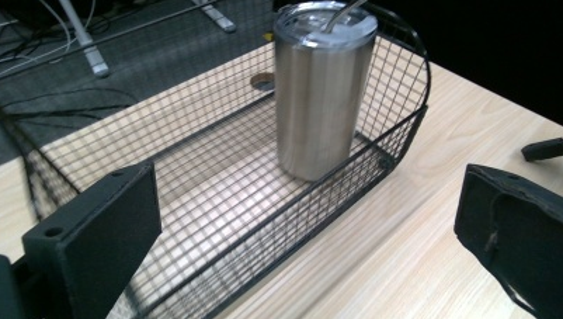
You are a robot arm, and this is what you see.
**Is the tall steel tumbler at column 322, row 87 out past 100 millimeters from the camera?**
Yes.

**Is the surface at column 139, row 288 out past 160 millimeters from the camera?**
Yes.

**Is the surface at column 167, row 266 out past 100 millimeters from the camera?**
Yes.

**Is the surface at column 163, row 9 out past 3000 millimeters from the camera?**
No.

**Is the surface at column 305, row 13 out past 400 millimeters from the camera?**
No.

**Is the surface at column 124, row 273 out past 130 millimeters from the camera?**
No.

